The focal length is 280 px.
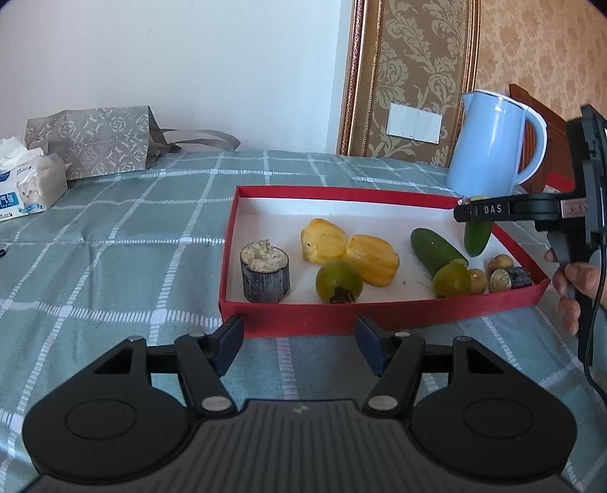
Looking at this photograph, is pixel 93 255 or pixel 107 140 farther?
pixel 107 140

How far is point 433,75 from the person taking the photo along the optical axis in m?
0.607

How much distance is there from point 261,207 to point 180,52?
0.596m

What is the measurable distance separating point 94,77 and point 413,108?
35.60 inches

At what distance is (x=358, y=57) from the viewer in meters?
0.556

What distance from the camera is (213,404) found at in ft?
0.194

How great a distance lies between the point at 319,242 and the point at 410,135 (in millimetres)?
626

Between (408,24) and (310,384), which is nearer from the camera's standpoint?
(310,384)

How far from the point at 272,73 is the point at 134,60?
39.2 centimetres

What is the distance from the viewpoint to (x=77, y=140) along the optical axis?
36.1cm

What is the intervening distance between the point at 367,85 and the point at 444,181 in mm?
304

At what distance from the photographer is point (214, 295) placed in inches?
8.27

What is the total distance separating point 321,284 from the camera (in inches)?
7.82

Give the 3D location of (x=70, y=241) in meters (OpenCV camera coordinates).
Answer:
(-0.261, -0.013, 0.244)

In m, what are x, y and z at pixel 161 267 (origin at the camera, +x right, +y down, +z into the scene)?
(-0.122, 0.013, 0.228)

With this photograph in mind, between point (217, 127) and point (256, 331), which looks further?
point (217, 127)

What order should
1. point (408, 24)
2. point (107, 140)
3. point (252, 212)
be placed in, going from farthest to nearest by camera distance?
1. point (408, 24)
2. point (107, 140)
3. point (252, 212)

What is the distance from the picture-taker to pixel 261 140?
2.411 feet

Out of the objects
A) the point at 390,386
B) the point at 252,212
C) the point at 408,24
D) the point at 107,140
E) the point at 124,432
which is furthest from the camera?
the point at 408,24

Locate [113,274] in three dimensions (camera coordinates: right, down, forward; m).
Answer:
(-0.166, 0.019, 0.212)

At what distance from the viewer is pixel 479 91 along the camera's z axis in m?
0.410

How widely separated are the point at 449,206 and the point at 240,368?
34.7cm

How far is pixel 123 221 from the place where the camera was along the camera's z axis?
0.290 m
